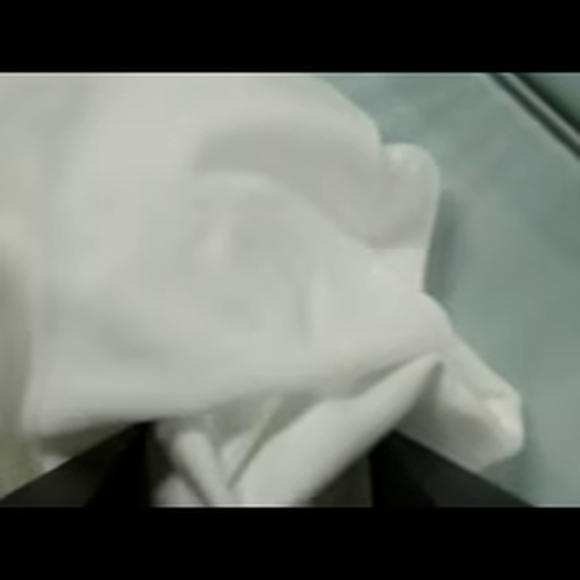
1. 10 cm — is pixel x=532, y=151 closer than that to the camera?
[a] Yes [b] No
[b] No
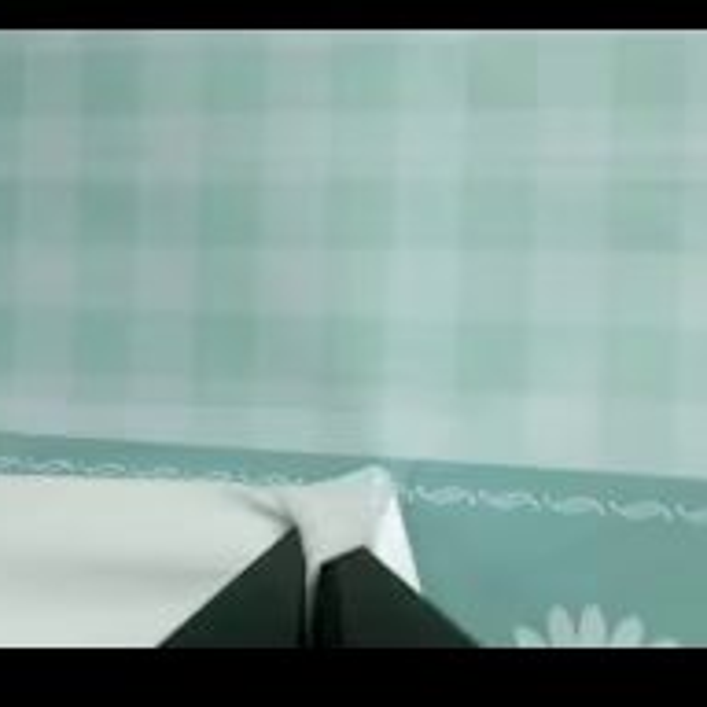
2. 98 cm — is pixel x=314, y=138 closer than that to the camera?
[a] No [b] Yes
[b] Yes
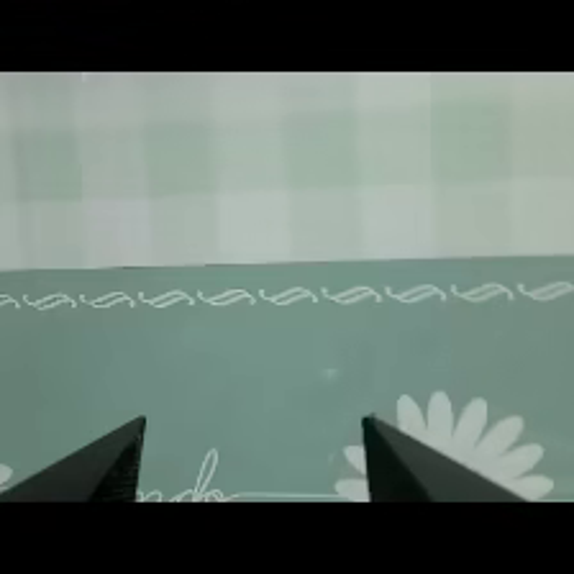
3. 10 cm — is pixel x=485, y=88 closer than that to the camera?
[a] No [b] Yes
[a] No
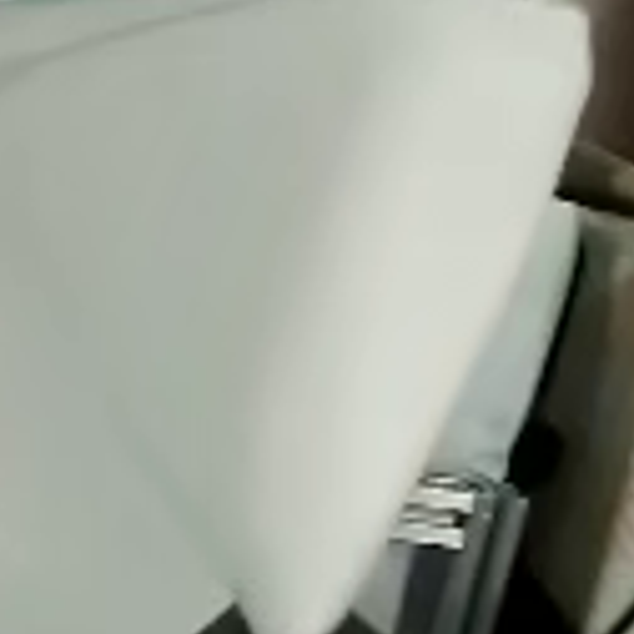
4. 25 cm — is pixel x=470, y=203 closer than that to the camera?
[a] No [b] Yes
[b] Yes
